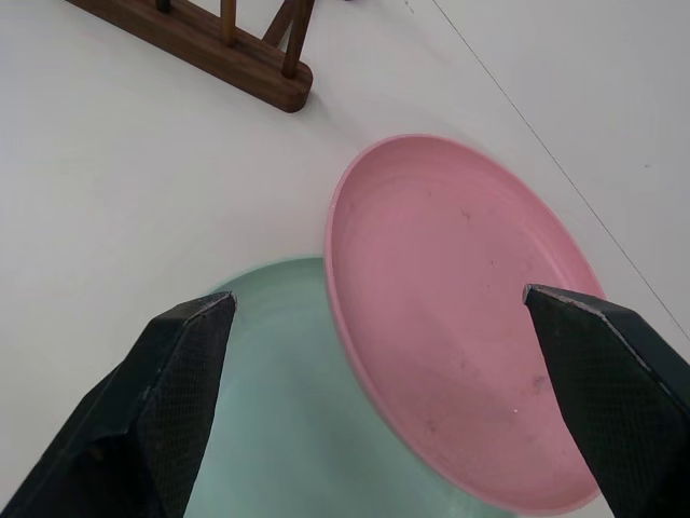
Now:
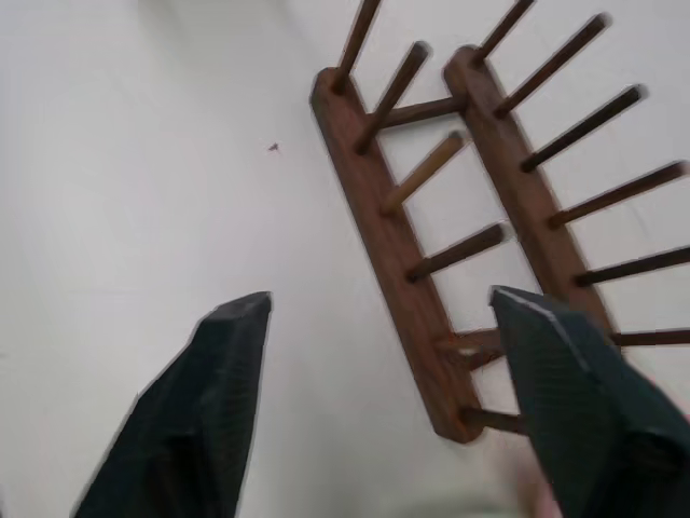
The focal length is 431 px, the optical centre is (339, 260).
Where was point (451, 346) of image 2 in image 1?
moved
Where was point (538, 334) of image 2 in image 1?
on the gripper
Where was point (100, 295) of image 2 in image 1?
out of view
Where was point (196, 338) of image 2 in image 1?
on the gripper
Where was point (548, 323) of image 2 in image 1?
on the gripper
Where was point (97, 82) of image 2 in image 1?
out of view
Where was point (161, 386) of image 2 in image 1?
on the gripper
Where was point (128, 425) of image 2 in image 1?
on the gripper
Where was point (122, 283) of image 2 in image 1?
out of view
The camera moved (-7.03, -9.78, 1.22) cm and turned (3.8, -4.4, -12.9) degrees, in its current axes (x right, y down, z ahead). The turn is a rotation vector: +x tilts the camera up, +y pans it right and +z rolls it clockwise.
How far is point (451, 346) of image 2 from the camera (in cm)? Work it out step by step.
Match in image 1: it moved, so can't triangulate
Estimated depth ≈ 20.2 cm
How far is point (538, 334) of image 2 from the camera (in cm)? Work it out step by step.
Match in image 1: it moves with the camera, so can't triangulate
Estimated depth ≈ 8.1 cm
